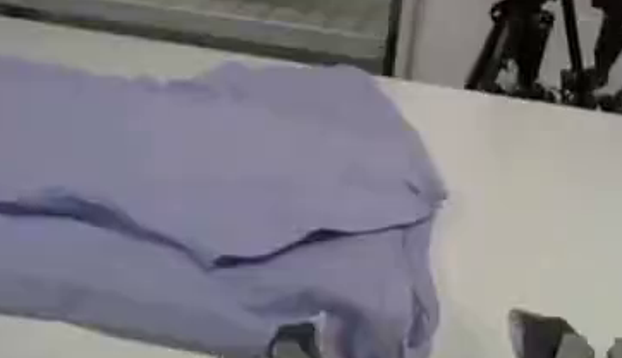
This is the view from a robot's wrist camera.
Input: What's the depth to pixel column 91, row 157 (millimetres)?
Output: 421 mm
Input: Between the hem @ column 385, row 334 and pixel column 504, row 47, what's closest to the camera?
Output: the hem @ column 385, row 334
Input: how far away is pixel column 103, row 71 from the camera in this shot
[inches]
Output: 22.9 in
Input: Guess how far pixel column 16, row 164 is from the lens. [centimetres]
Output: 40.6 cm
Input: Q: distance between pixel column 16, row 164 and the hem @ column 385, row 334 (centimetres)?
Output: 27.4 cm
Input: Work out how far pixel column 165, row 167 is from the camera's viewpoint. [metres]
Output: 0.414 m
